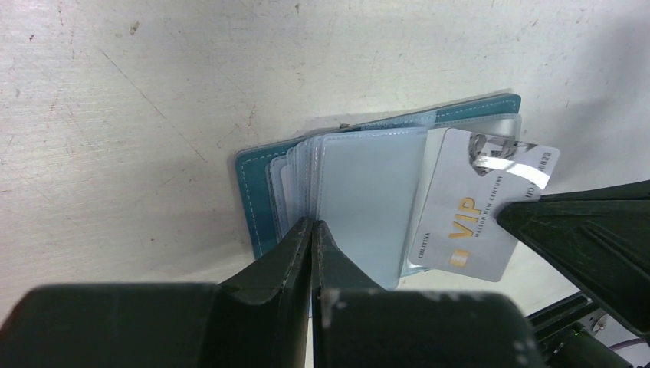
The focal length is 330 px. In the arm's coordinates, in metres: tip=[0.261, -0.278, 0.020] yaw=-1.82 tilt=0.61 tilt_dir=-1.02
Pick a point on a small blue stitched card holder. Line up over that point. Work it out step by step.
Small blue stitched card holder: pixel (254, 159)
Going straight down, the gripper lands at: (301, 212)
Gap right in the image ≈ -0.020 m
Gap up in the image ≈ 0.031 m
Image right, in the arm's axes = (cos(yaw), sin(yaw)) = (cos(-1.82), sin(-1.82)) = (-0.247, -0.969)
Image up, in the arm's axes = (-sin(yaw), cos(yaw)) = (0.969, -0.247)
Move = gap right × image right + gap up × image up = -0.020 × (-0.247, -0.969) + 0.031 × (0.969, -0.247) = (0.035, 0.012) m
Target = tip + move = (0.261, -0.278) + (0.035, 0.012) = (0.296, -0.266) m
Length of the move = √(0.035² + 0.012²) = 0.037 m
Lined up before the move (within 0.02 m)? 0.037 ≥ 0.02, so no
